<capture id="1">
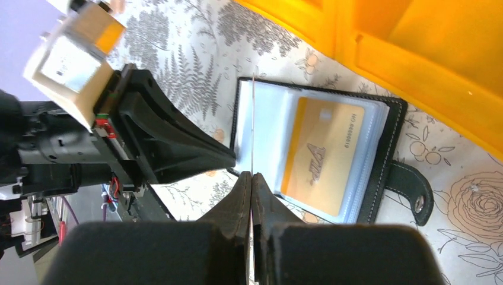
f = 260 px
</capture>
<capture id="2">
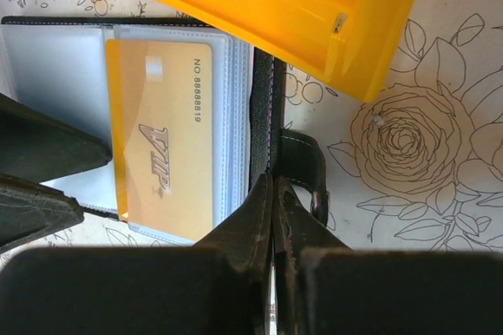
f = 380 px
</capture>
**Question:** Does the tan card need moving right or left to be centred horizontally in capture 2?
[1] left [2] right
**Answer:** 2

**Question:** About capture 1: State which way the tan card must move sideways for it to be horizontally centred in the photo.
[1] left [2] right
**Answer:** 1

